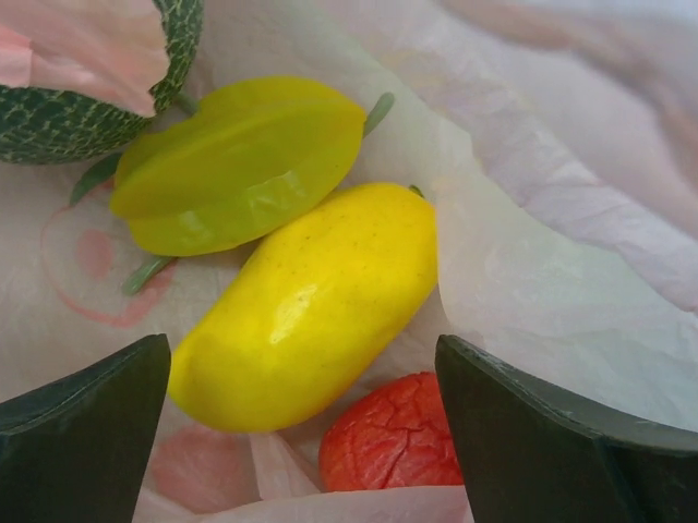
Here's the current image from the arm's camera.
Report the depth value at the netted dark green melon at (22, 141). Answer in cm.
14.1 centimetres

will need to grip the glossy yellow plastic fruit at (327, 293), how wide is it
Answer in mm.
61 millimetres

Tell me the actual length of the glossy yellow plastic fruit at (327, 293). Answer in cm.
11.9 centimetres

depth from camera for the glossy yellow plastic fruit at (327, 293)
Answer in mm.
167 millimetres

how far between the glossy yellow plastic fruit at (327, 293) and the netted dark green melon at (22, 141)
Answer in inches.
4.2 inches

